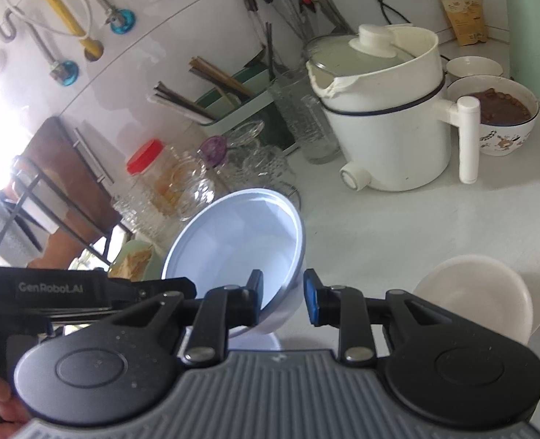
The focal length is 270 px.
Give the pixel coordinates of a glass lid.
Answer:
[358,60]

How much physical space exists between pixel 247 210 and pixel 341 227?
191mm

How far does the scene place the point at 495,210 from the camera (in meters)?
0.24

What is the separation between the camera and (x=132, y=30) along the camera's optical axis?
1.235ft

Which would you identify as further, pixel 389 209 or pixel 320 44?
pixel 389 209

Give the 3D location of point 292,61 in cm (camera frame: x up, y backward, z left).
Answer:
(30.2, -45.4, -4.1)

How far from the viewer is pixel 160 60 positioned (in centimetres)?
43.1

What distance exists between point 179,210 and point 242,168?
0.382 feet

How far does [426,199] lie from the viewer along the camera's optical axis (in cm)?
30.6

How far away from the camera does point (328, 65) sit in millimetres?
247

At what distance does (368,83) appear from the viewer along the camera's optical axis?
22.3 centimetres

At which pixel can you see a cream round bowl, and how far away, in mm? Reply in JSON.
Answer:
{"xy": [474, 296], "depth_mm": 202}

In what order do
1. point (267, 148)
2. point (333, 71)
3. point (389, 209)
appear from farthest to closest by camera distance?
point (267, 148), point (389, 209), point (333, 71)

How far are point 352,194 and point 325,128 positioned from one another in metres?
0.10

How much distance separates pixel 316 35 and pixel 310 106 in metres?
0.19

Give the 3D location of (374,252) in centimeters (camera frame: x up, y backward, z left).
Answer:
(-4.0, -30.2, -12.3)

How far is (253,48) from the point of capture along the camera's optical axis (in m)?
0.46

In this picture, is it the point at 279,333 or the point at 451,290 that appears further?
the point at 279,333

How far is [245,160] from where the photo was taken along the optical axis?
391mm
